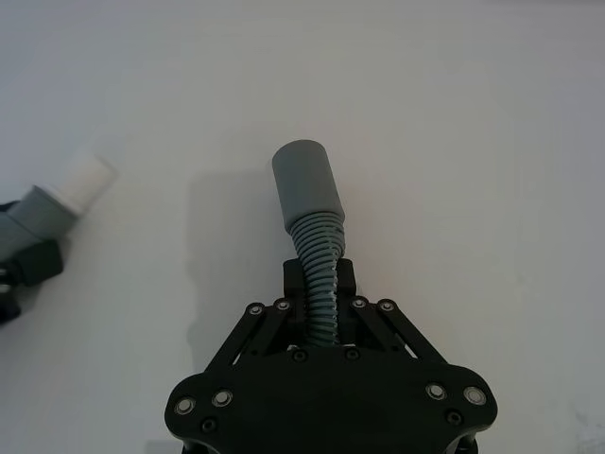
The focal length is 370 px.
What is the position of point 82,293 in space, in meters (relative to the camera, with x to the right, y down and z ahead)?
(-0.118, 0.036, 0.195)

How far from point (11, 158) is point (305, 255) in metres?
0.220

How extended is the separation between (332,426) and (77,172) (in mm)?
225

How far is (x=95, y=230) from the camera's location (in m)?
0.212

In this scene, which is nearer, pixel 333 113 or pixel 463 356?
pixel 463 356

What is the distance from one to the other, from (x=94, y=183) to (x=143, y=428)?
0.483 ft

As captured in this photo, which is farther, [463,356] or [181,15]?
[181,15]

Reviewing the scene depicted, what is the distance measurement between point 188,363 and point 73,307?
71 millimetres

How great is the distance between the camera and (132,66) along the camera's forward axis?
285mm

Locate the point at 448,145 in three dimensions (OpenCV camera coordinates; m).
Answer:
(0.089, -0.050, 0.228)

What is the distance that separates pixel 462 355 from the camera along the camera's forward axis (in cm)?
17.1

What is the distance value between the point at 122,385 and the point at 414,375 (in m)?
0.139

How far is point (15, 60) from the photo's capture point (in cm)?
29.4

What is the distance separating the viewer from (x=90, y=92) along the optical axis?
0.897ft

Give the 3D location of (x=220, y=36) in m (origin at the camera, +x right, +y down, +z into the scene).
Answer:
(-0.067, -0.153, 0.298)

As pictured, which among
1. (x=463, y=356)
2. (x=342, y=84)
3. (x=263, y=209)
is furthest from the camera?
(x=342, y=84)

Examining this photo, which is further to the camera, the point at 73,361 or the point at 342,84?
the point at 342,84

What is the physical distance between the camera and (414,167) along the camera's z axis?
0.221 metres

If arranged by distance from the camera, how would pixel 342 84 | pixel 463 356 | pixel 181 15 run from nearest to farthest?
pixel 463 356, pixel 342 84, pixel 181 15

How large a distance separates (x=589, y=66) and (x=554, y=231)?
0.139m

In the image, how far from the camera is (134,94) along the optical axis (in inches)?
10.63

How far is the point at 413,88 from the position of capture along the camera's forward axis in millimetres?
251

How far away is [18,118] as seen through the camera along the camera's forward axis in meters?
0.264
